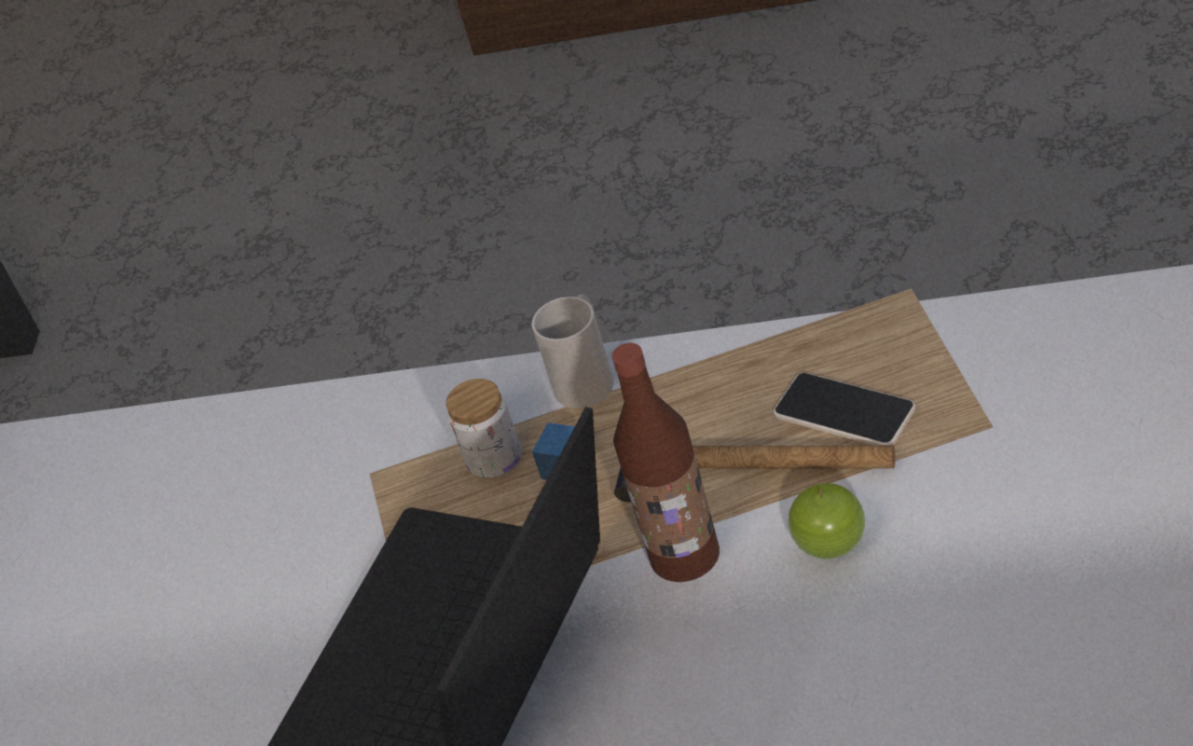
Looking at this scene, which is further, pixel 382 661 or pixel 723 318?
pixel 723 318

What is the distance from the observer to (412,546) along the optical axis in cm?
224.5

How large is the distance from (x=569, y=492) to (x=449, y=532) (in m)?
0.259

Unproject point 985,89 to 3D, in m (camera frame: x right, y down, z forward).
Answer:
(0.692, -0.505, 3.623)

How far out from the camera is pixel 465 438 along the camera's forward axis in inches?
89.18

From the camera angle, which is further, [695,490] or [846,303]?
[846,303]

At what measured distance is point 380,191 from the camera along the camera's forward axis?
3.796 m

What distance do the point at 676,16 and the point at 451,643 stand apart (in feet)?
6.879

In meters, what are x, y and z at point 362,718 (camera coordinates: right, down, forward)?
(-0.240, 0.354, 2.088)

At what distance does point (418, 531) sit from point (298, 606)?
0.155m

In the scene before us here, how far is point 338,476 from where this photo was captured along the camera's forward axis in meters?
2.369

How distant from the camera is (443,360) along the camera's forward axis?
3.422m

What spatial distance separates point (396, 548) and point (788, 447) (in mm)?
445

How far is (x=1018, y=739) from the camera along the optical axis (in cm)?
191.6

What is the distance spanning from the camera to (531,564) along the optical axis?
197.3cm

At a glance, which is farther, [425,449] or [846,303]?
[846,303]

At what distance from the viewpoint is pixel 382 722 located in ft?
6.816
